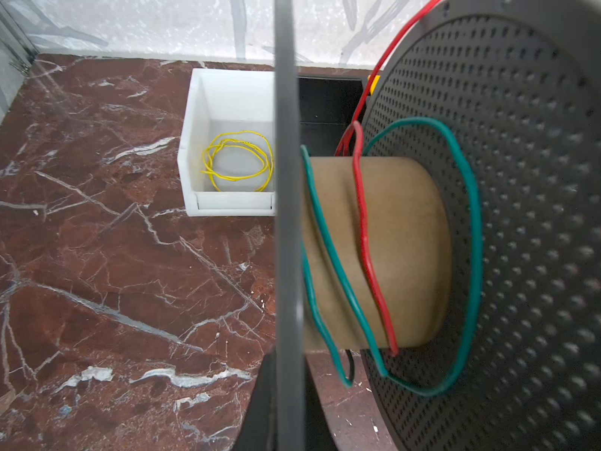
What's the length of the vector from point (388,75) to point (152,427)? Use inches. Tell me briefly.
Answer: Straight-line distance, point (388,75) to point (152,427): 13.6in.
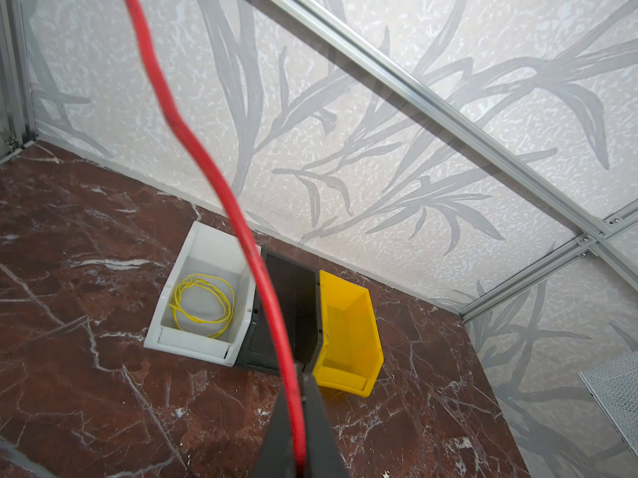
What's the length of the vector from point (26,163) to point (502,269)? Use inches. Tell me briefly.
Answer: Straight-line distance, point (26,163) to point (502,269): 43.4in.
